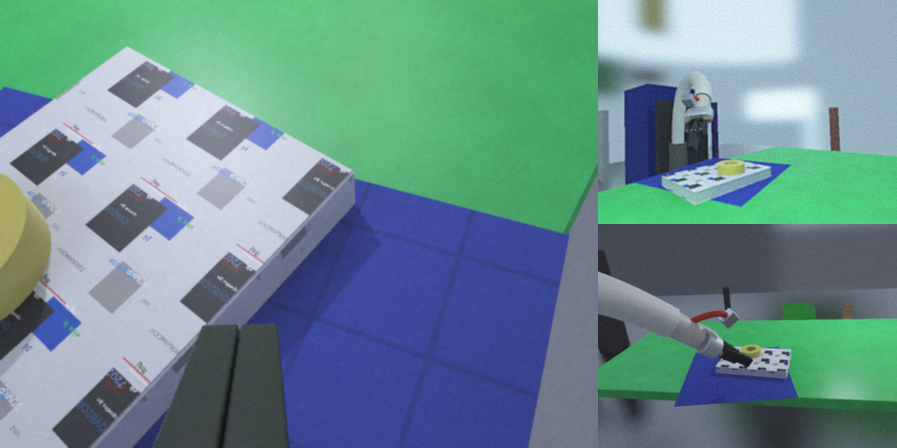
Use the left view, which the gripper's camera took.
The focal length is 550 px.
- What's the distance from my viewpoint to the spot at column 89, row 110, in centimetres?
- 25.0 centimetres
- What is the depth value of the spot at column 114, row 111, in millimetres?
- 248 millimetres
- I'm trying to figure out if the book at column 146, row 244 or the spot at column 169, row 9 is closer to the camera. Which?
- the book at column 146, row 244
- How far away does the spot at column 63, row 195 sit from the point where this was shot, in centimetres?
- 22.2 centimetres
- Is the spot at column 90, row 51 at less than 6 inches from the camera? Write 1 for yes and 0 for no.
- 0
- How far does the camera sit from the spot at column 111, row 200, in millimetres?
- 218 millimetres
